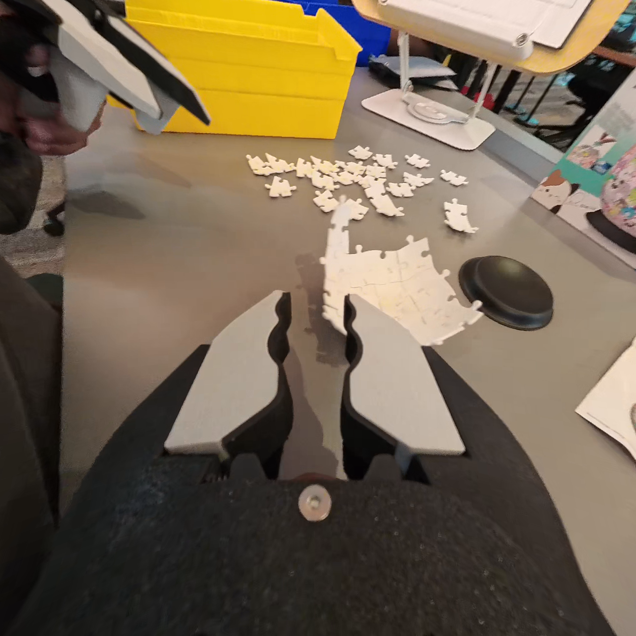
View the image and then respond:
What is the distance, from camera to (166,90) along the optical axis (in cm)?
21.9

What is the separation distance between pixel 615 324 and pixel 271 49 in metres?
0.458

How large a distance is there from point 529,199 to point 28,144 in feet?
1.848

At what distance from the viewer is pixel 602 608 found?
0.448 feet

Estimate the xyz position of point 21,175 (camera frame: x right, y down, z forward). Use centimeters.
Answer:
(-25.8, -12.4, 23.2)

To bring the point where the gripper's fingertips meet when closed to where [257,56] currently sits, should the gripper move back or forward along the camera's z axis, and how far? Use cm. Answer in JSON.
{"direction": "forward", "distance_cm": 15.9}

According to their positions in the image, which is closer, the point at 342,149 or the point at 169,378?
the point at 169,378

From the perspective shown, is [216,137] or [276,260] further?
[216,137]

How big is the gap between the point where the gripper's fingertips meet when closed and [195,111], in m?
0.212

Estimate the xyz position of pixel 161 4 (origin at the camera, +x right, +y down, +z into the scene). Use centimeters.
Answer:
(-22.4, -45.0, 38.2)

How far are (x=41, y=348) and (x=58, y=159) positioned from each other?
1881 mm

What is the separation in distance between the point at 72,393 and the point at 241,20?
1.849ft

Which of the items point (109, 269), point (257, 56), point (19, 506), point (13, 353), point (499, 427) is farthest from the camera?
point (257, 56)

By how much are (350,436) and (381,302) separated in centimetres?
14.0

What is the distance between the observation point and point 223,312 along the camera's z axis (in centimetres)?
20.8

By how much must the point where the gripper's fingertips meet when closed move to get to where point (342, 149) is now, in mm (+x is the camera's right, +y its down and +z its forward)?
(36, -235, 246)

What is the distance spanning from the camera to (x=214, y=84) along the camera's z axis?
1.034 feet

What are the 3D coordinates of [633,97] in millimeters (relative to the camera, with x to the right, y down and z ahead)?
(324, -226, 274)

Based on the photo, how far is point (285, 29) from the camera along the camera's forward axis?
429mm

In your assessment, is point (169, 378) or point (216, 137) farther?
point (216, 137)

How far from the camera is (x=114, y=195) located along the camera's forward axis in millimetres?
267

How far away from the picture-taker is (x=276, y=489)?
0.167ft

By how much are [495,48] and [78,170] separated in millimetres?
516

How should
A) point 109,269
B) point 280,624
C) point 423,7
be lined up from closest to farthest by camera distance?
point 280,624 → point 109,269 → point 423,7

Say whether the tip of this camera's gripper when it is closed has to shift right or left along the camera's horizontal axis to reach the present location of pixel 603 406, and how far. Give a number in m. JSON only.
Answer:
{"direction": "right", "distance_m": 0.217}

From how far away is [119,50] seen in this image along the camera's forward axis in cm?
20.4

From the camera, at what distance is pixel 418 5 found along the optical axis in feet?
1.158
